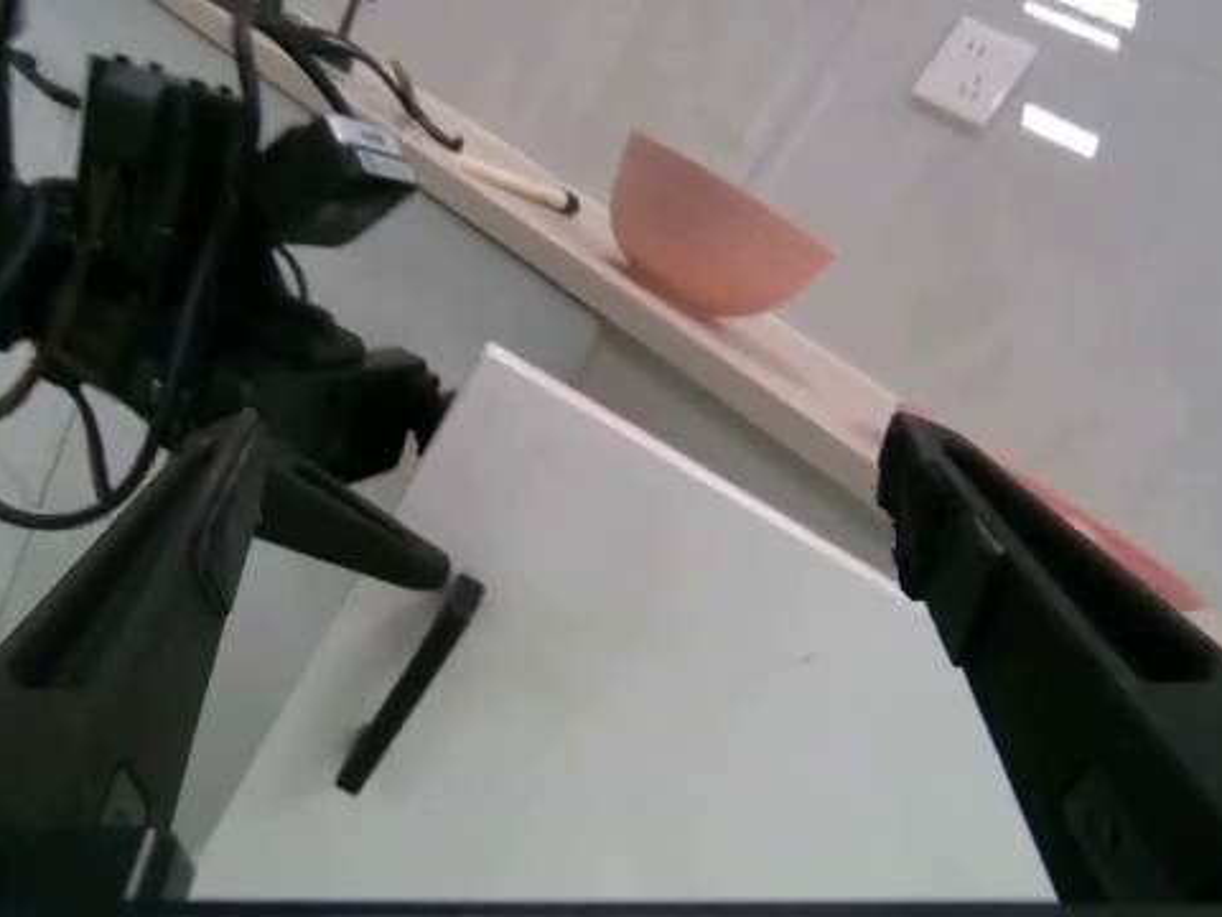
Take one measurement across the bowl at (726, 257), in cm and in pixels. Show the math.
True size ~ 12.3 cm
Edges: (615, 192), (790, 295)
Size in pixels = sqrt((790 - 615)**2 + (295 - 192)**2) = 203 px
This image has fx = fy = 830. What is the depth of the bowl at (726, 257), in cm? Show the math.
Distance = focal length * true size / size in pixels = 830 * 12.3 / 203 = 50.3 cm
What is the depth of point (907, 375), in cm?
89.7
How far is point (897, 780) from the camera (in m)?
0.28
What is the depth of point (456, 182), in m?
0.48
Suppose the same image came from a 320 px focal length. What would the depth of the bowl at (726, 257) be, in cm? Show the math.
Distance = focal length * true size / size in pixels = 320 * 12.3 / 203 = 19.4 cm
